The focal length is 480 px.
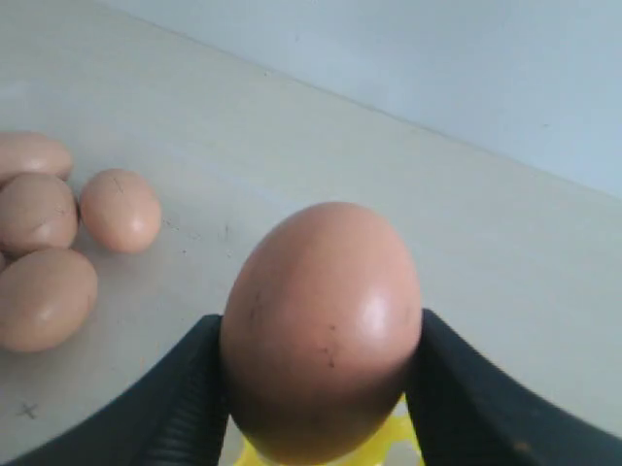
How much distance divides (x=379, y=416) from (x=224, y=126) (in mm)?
354

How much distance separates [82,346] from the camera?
246mm

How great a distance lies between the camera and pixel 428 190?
393 mm

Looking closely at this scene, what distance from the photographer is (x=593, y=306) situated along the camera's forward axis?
0.32 metres

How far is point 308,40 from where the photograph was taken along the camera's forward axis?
46.6cm

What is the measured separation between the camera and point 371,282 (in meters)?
0.09

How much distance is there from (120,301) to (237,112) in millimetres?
226

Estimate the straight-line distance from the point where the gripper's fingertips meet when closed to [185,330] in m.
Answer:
0.16

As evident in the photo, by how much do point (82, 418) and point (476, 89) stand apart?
376mm

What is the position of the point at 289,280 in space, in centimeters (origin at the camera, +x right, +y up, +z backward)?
(-0.4, -1.3, -9.3)

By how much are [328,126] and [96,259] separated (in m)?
0.24

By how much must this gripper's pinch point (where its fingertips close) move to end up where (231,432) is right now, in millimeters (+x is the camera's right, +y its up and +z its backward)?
(-37, -67, -102)

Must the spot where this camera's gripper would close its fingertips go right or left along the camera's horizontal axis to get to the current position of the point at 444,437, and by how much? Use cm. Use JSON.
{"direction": "right", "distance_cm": 2.4}

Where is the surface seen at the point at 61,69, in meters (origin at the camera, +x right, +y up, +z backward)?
(-0.230, 0.135, -0.449)

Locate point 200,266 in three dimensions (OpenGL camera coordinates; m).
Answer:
(-0.067, -0.032, -0.294)

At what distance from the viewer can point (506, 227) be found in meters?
0.37

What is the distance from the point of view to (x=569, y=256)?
0.35 metres

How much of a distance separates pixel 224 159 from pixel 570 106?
281 millimetres

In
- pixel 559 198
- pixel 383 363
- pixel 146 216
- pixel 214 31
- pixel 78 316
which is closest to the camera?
pixel 383 363

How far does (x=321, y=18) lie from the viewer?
1.468ft

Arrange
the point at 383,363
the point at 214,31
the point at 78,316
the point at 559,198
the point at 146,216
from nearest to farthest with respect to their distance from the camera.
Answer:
1. the point at 383,363
2. the point at 78,316
3. the point at 146,216
4. the point at 559,198
5. the point at 214,31

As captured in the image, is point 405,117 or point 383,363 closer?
point 383,363

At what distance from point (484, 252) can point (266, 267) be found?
11.16 inches

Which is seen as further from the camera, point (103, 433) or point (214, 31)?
point (214, 31)

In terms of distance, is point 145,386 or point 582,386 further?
point 582,386

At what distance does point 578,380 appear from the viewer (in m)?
0.28

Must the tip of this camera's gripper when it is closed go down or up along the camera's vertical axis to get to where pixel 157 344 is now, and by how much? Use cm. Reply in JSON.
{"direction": "down", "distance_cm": 3.4}
